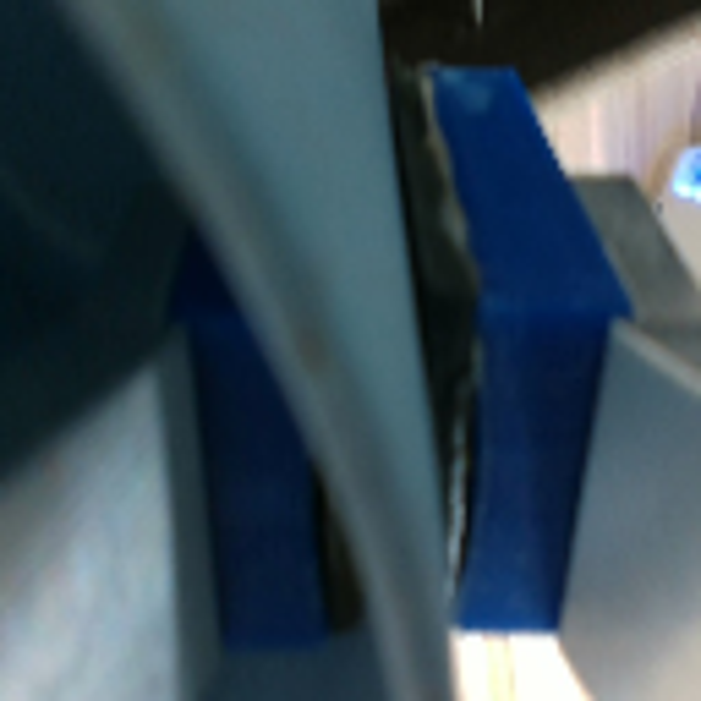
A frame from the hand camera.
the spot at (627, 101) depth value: 65.4 centimeters.
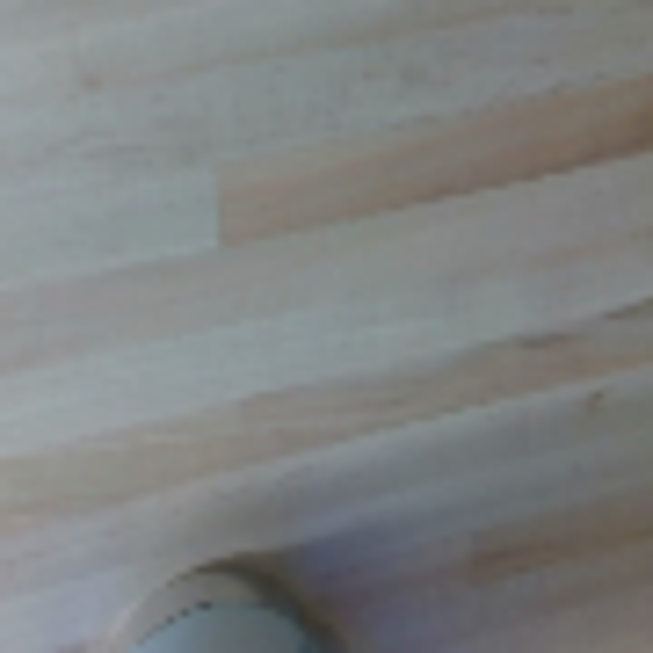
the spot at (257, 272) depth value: 47.2 centimeters.
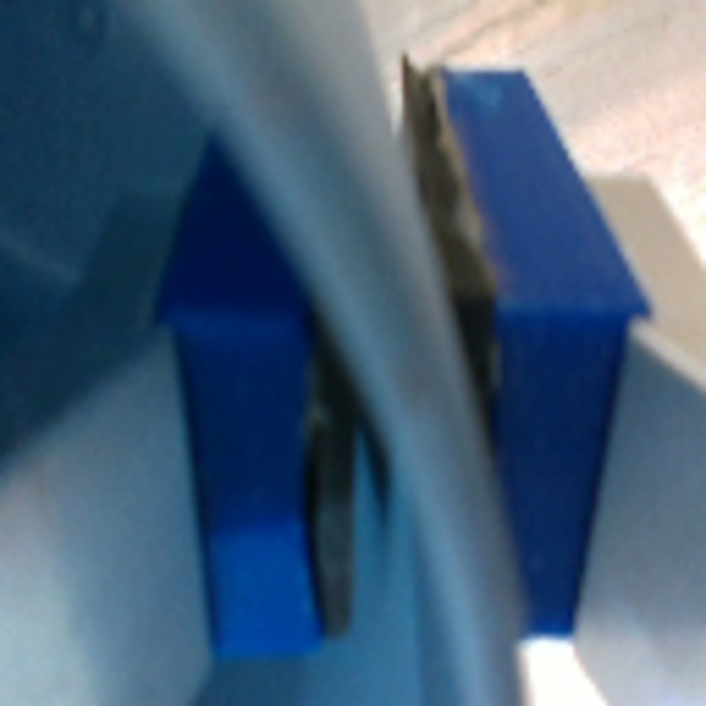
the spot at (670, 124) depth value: 13.5 centimeters.
